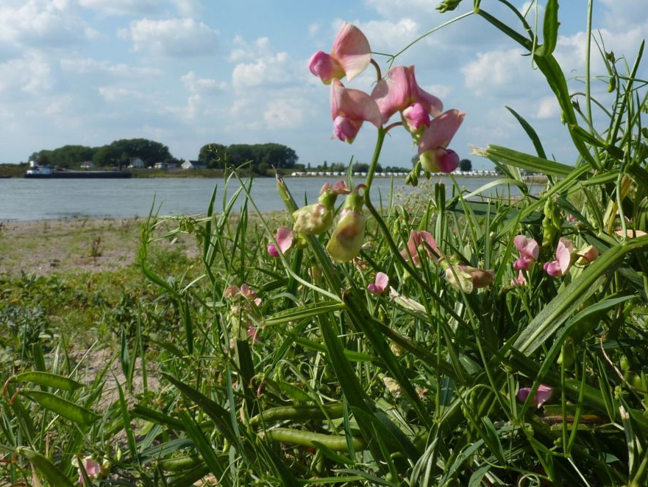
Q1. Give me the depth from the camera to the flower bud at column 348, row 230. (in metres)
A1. 0.210 m

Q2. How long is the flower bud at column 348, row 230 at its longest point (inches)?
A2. 0.7 in

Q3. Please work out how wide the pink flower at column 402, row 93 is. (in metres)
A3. 0.018 m

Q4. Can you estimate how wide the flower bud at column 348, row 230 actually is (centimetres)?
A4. 0.8 cm

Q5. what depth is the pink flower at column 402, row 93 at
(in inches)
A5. 8.9 in

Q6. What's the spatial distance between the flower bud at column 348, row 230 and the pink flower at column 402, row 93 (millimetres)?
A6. 42 mm

